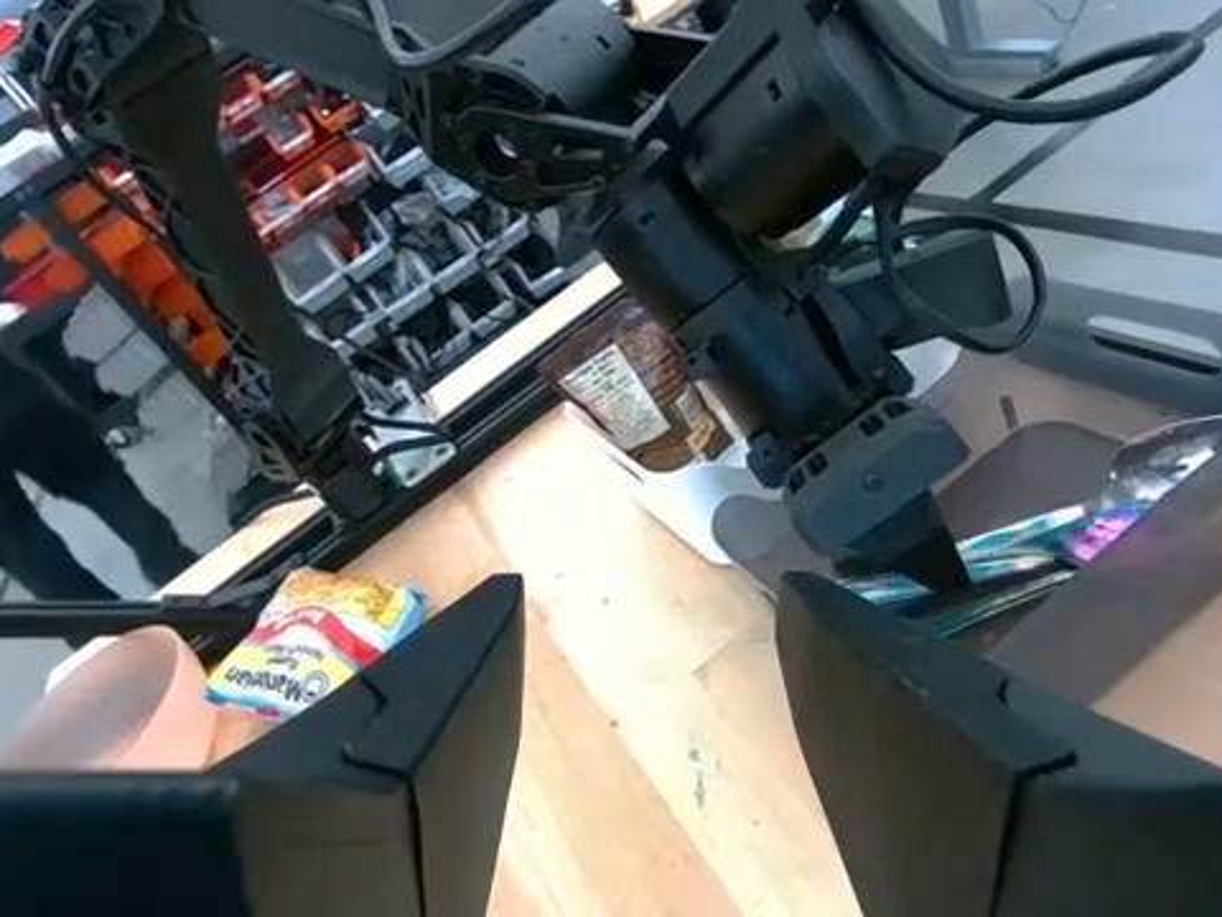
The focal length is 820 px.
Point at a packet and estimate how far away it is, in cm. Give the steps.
Location: (337, 620)
Endpoints: (219, 702), (380, 582)
Apparent size = √((380 - 219)² + (702 - 582)²) = 201 px
Actual size ≈ 12.8 cm
Distance from the camera = focal length × actual size / apparent size = 820 × 12.8 / 201 = 52.2 cm
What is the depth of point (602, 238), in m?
0.304
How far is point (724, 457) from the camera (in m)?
0.514
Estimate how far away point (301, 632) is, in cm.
53.8
